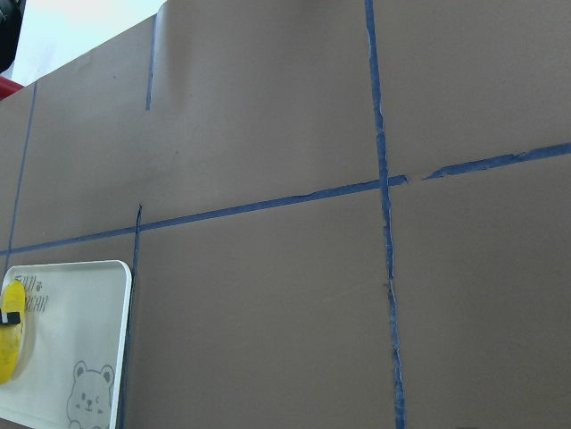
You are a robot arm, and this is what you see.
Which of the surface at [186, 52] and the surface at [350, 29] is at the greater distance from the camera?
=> the surface at [186, 52]
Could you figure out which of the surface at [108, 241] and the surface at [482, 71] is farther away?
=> the surface at [108, 241]
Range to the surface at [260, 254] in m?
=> 0.515 m
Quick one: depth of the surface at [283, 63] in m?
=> 0.563 m
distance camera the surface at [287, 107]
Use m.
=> 0.542 m
